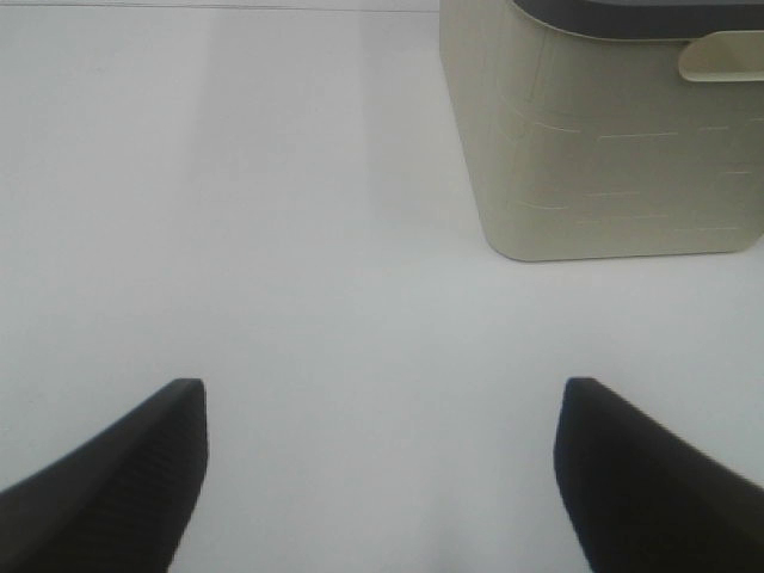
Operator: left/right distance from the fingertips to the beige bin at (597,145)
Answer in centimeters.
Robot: right 14 centimeters
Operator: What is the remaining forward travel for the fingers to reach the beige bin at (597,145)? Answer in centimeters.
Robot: 26 centimeters
